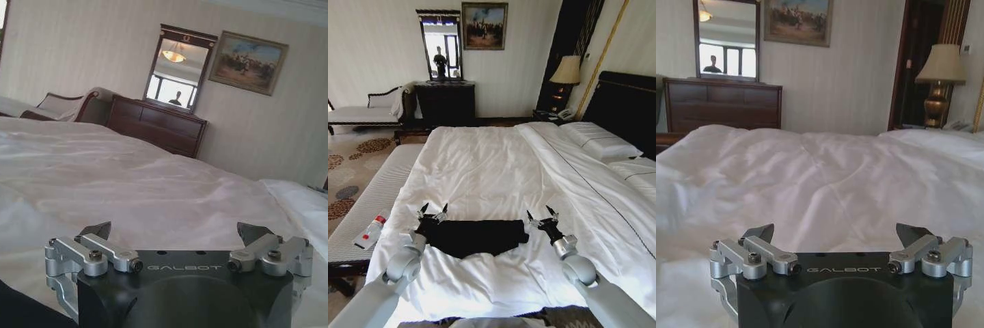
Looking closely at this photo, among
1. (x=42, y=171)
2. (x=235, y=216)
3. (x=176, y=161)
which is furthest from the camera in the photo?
(x=176, y=161)

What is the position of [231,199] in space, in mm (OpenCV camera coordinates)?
(205, 108, 817)

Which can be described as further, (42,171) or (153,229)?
(42,171)

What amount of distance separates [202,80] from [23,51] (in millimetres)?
2667

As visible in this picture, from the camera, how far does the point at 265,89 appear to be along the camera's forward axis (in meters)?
3.27

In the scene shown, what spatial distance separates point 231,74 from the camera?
3333 millimetres

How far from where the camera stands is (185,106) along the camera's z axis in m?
3.47

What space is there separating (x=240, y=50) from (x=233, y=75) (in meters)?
0.31

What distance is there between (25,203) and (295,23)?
363.7 cm

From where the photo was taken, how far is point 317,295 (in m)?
0.43

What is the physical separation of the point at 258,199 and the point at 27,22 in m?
4.29

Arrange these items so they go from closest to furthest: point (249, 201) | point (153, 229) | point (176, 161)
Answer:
point (153, 229) → point (249, 201) → point (176, 161)

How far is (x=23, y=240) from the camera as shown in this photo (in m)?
0.35

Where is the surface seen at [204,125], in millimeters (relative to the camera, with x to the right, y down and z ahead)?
(456, -426, 3017)

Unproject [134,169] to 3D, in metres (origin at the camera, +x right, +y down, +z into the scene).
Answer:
(-0.098, 0.019, 0.884)

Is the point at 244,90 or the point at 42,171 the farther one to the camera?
the point at 244,90

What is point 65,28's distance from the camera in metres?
3.72

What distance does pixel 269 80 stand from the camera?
10.663 ft

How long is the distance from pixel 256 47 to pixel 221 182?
2.77 metres

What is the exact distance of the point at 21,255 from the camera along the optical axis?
0.33 metres

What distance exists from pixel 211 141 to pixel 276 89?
999 millimetres

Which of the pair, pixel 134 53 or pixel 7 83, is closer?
pixel 134 53

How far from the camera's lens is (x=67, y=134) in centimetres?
116.3
